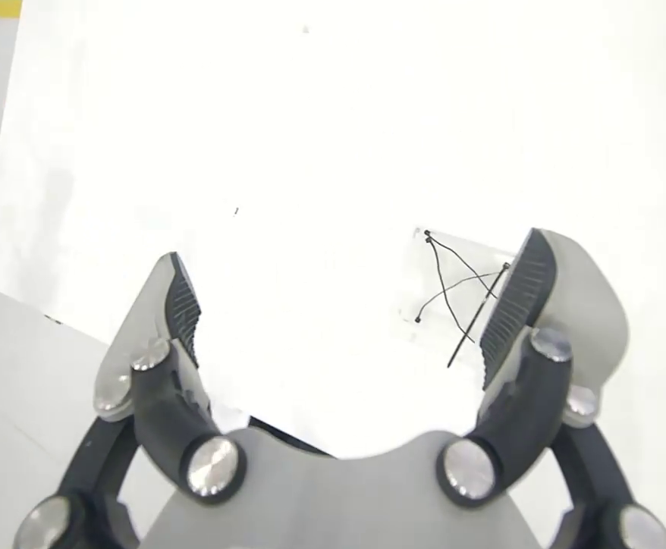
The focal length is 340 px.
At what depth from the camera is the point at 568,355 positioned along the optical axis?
0.074 m

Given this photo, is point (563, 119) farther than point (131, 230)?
No

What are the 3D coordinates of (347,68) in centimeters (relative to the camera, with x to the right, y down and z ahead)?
(1.5, -20.5, 30.7)

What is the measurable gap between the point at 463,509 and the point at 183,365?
65 millimetres

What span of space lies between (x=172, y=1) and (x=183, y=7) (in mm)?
22

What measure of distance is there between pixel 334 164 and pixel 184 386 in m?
0.280

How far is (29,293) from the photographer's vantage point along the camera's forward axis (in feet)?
1.732

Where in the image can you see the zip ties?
(444, 290)

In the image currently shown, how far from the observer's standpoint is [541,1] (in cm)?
23.8

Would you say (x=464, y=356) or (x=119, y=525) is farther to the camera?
(x=464, y=356)

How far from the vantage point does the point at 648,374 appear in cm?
25.1

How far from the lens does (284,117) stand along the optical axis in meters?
0.341

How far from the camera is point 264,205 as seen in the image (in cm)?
36.2

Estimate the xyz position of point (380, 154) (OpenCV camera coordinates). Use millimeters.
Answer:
(45, -116, 306)

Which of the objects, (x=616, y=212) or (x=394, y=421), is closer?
(x=616, y=212)

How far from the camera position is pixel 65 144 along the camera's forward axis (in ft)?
1.559

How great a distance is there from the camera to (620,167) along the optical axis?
237 millimetres

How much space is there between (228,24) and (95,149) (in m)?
0.253
